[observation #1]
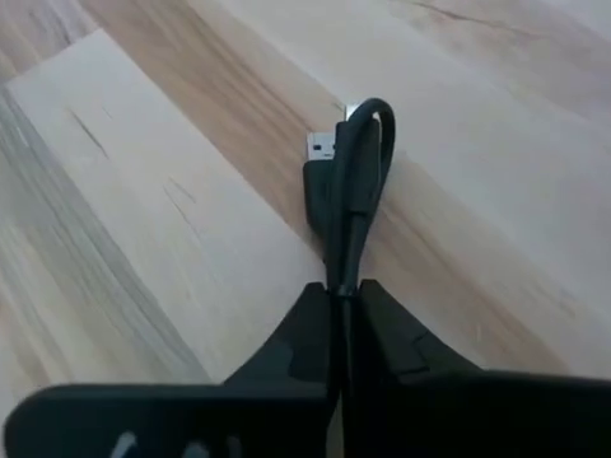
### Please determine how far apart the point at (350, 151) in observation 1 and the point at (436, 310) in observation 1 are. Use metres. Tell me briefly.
It comes to 0.042 m.

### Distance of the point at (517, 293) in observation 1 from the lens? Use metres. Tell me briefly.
0.096 m.

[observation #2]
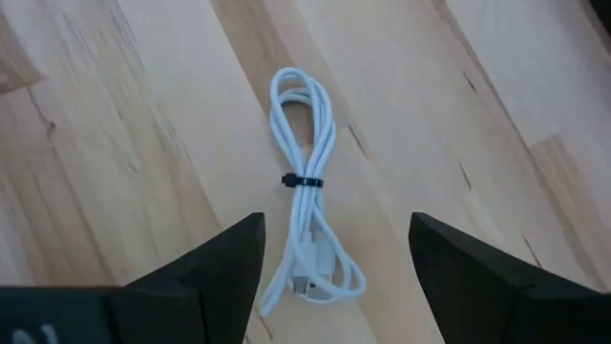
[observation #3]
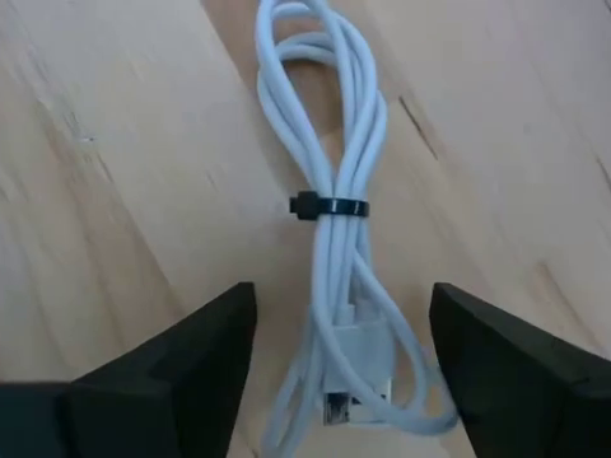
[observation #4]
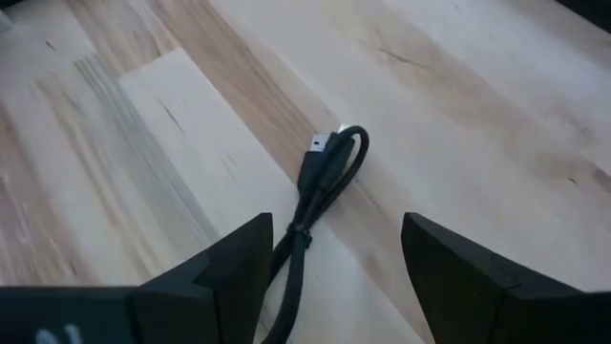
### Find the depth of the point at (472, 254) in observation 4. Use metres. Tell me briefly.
The depth is 0.074 m.

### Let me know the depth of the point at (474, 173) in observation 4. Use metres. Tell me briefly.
About 0.165 m from the camera.

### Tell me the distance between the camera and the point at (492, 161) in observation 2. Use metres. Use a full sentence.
The camera is 0.182 m from the point at (492, 161) in observation 2.

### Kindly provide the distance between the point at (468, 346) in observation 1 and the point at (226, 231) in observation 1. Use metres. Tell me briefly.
The distance is about 0.064 m.

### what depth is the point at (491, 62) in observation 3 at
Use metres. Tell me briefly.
The point at (491, 62) in observation 3 sits about 0.127 m away.

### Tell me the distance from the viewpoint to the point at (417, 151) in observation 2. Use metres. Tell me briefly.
The depth is 0.177 m.

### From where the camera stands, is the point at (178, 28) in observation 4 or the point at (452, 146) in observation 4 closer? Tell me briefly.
The point at (452, 146) in observation 4 sits closer.

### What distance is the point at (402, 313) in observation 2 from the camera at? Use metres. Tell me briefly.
About 0.161 m from the camera.

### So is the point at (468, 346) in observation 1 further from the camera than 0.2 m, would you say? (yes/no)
No.

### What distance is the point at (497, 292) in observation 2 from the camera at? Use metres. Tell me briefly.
The point at (497, 292) in observation 2 sits about 0.064 m away.

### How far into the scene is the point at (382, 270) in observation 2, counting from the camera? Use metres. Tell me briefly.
0.163 m.

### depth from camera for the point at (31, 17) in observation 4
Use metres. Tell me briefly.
Somewhere near 0.221 m.

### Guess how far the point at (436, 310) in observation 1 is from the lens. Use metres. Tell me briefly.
Maybe 0.095 m.

